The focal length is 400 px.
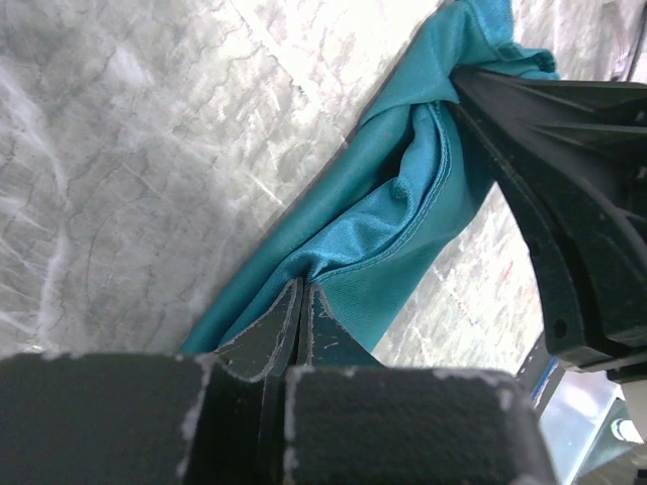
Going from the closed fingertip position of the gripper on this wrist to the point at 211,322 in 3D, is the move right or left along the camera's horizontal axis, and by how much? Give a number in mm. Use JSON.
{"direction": "left", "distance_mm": 33}

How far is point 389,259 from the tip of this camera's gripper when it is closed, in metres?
0.04

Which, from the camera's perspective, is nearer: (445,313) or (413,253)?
(413,253)

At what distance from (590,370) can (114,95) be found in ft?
0.59

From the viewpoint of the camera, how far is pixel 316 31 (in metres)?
0.13

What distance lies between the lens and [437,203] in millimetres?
164

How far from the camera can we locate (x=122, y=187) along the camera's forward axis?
112mm

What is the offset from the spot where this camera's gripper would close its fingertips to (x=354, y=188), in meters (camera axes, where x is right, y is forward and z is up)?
(0.019, 0.009, 0.040)

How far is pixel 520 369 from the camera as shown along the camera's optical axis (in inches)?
14.40

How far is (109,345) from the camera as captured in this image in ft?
0.40

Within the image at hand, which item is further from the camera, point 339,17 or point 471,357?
point 471,357

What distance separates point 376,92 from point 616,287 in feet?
0.35

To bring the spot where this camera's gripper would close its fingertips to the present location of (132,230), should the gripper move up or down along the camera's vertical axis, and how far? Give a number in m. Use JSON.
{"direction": "up", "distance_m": 0.022}

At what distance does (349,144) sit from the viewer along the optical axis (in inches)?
6.16

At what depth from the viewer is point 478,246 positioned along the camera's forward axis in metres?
0.25

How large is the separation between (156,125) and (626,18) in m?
0.34

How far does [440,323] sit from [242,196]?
0.537 feet

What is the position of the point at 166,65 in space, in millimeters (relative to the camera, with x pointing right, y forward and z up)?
(-43, 109, 50)

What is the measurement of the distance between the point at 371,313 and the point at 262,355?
110 mm

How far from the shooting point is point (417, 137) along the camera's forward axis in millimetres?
162

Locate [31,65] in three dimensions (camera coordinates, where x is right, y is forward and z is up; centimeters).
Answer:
(-6.8, 9.2, 4.2)

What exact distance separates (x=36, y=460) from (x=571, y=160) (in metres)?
0.17

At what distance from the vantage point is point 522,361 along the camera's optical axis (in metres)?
0.36

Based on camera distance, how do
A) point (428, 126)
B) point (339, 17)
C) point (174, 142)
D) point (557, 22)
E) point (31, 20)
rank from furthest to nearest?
point (557, 22) > point (428, 126) > point (339, 17) > point (174, 142) > point (31, 20)

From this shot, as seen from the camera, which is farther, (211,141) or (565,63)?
(565,63)

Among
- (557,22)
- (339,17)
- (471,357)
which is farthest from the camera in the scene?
(471,357)

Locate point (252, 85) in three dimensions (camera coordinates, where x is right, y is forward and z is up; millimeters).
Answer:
(-22, 126, 51)
